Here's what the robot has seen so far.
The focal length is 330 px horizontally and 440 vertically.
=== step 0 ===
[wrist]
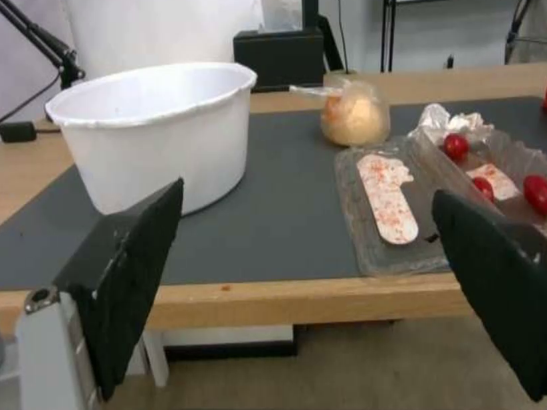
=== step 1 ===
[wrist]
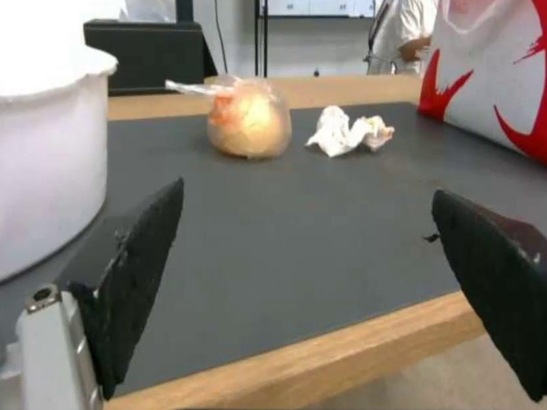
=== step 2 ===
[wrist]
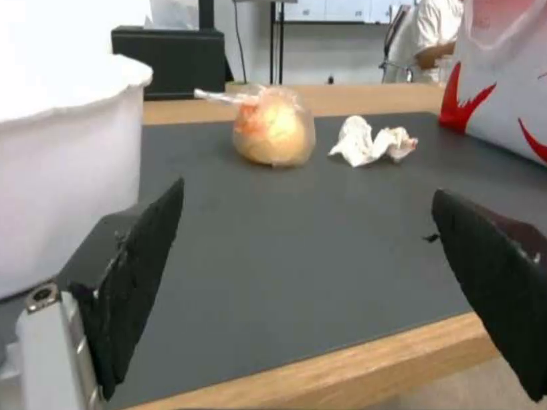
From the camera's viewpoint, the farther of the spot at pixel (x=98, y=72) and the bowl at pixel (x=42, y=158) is the spot at pixel (x=98, y=72).
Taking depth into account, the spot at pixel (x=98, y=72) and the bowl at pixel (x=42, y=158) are 16.4 cm apart.
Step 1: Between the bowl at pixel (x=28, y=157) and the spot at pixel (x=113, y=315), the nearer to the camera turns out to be the spot at pixel (x=113, y=315).
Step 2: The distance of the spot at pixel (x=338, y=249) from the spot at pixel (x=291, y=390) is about 11.3 cm.
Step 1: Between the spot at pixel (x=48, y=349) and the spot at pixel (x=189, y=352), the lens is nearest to the spot at pixel (x=48, y=349).
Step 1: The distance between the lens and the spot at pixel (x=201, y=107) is 54.3 cm.
